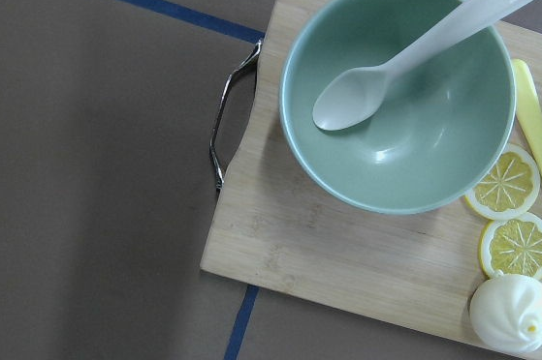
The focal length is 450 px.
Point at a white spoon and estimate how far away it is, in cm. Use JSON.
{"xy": [354, 97], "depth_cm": 29.3}
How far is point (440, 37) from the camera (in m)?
0.259
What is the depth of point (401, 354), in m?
0.348
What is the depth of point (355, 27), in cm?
28.1
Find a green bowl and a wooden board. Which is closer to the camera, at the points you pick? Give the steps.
Green bowl: pixel (437, 134), depth ≈ 29.8 cm
Wooden board: pixel (405, 271), depth ≈ 33.6 cm
Compare the depths: 29.8 < 33.6
Closer: green bowl
